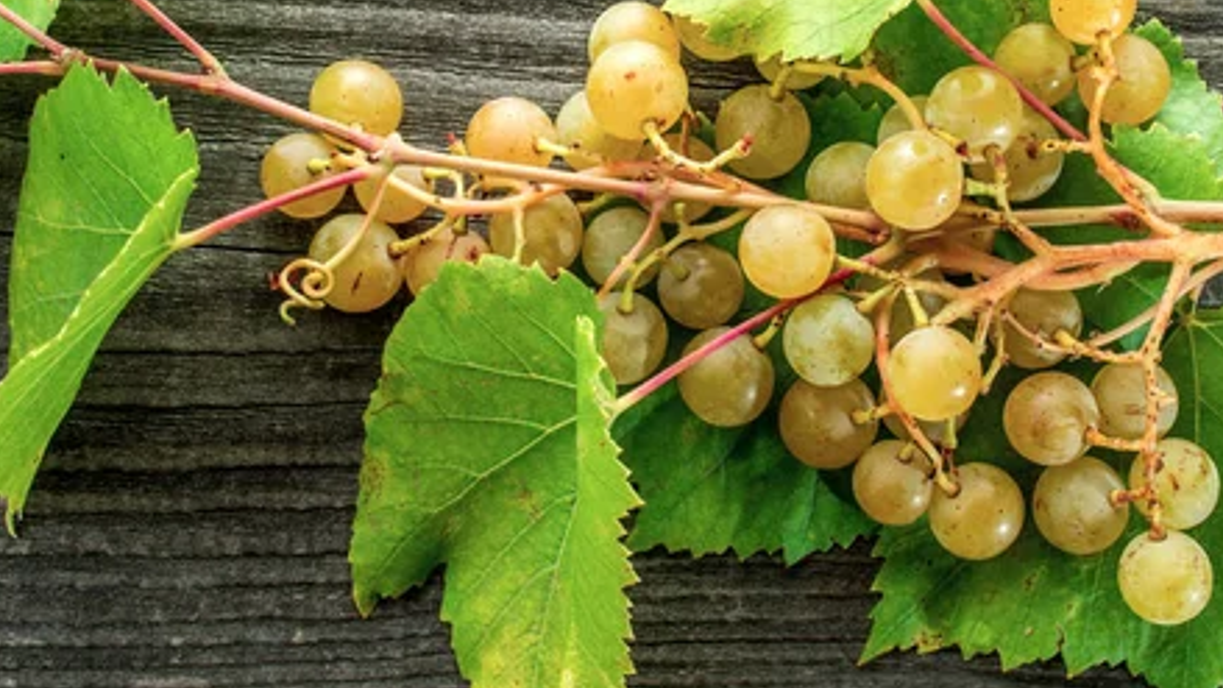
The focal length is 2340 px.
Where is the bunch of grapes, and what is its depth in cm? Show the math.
Position in the image: (823, 296)
Endpoints: (313, 104), (1174, 388)
Size in pixels = √((1174 − 313)² + (388 − 104)²) = 907 px
Physical size ≈ 15.8 cm
Depth = focal length × physical size / size in pixels = 2340 × 15.8 / 907 = 40.8 cm
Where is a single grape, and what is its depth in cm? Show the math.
Position in the image: (1079, 505)
Endpoints: (1054, 466), (1104, 547)
Size in pixels = √((1104 − 1054)² + (547 − 466)²) = 95 px
Physical size ≈ 1.7 cm
Depth = focal length × physical size / size in pixels = 2340 × 1.7 / 95 = 41.9 cm
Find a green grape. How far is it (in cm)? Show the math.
Position in the image: (725, 380)
Endpoints: (692, 341), (756, 416)
Size in pixels = √((756 − 692)² + (416 − 341)²) = 99 px
Physical size ≈ 1.7 cm
Depth = focal length × physical size / size in pixels = 2340 × 1.7 / 99 = 40.2 cm
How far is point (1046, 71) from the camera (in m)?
0.413
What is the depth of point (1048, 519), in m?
0.416
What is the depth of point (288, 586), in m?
0.443
